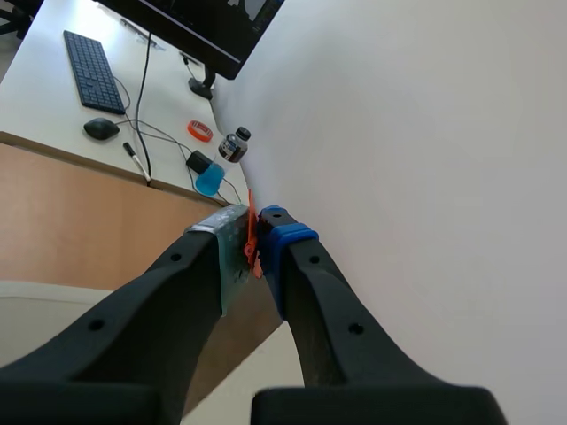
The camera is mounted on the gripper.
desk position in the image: (41, 106)
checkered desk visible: No.
